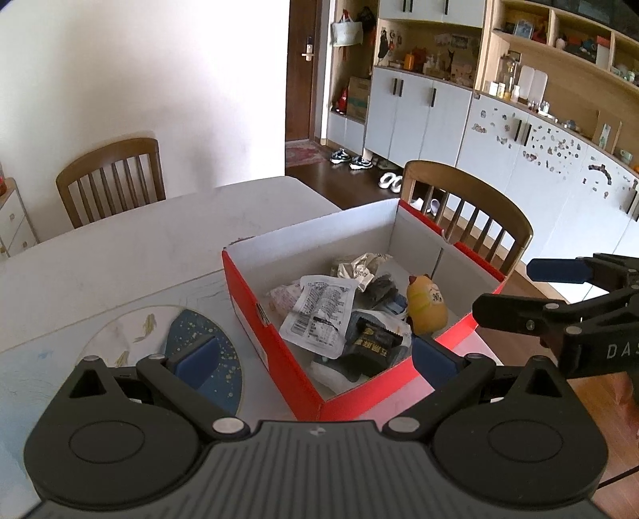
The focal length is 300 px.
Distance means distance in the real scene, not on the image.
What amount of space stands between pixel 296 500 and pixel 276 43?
1.260 meters

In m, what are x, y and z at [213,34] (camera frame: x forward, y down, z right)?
(0.807, -0.858, -0.383)

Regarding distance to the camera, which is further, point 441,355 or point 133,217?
point 133,217

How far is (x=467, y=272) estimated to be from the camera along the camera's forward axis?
395 mm

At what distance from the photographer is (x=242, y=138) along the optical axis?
111.6 cm

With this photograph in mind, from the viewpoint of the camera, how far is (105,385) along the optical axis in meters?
0.066

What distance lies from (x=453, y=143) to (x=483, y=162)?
0.253m

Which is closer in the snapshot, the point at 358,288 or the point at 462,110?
the point at 358,288

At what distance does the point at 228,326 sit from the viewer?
374 mm

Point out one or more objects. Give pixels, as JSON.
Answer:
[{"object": "red box", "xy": [359, 403]}]

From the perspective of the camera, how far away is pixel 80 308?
37.7cm

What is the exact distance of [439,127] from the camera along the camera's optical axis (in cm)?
179.0

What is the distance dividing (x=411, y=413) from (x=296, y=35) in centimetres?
307.3

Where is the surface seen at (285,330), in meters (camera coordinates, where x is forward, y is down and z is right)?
(0.316, 0.069, -0.034)

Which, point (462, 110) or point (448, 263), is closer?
point (448, 263)

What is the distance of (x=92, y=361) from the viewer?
76 mm

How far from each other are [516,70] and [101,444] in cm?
237.2

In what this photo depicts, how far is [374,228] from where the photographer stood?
464 millimetres
